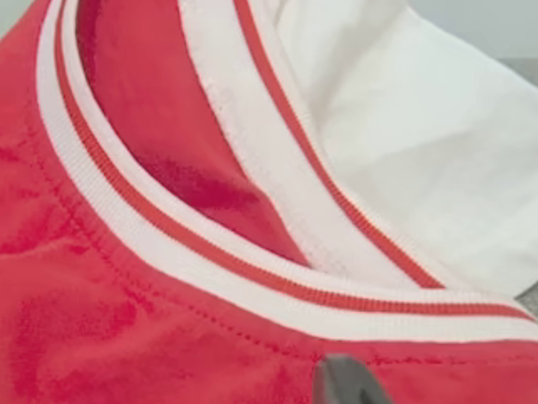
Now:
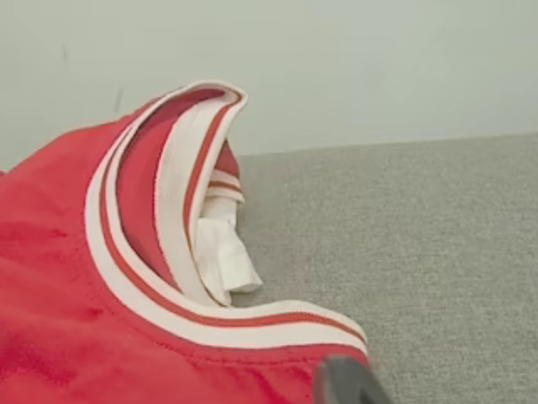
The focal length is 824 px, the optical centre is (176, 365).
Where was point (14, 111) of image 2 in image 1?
out of view
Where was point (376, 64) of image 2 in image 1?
out of view
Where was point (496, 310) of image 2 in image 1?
out of view
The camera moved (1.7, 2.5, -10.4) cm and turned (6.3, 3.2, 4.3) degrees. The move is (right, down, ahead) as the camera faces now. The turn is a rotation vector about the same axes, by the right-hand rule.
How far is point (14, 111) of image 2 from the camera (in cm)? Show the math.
Match in image 1: out of view, so can't triangulate
Estimated depth: about 62.4 cm
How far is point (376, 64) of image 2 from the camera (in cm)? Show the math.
Match in image 1: out of view, so can't triangulate
Estimated depth: about 57.7 cm
